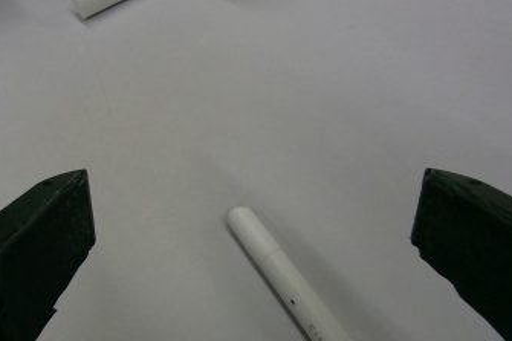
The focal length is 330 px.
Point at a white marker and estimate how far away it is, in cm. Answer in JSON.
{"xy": [321, 326], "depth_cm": 12.6}
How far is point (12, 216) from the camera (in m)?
0.07
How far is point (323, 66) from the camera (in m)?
0.21
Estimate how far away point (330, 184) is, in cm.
16.8
